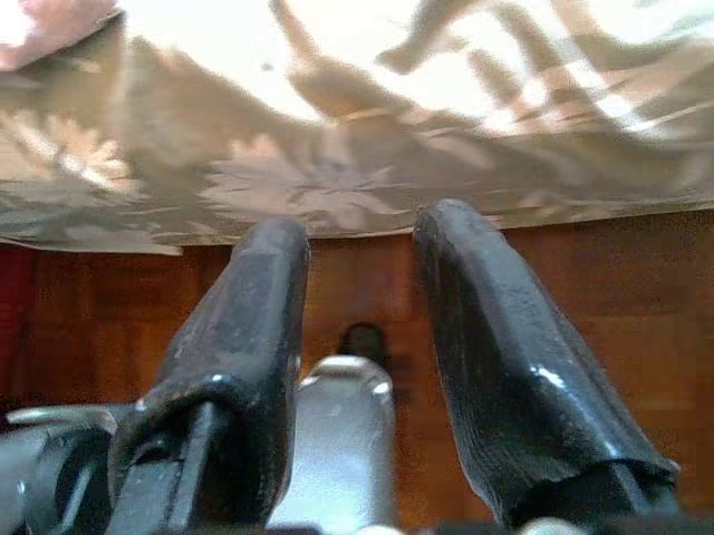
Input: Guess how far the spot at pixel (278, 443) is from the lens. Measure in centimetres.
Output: 6.2
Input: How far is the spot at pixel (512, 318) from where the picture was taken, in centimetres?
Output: 6.1
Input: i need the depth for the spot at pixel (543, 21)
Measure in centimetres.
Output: 24.2
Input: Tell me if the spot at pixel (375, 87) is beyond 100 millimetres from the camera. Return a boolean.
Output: true
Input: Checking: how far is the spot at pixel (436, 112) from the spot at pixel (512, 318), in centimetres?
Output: 22.3
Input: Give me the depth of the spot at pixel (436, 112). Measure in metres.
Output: 0.260
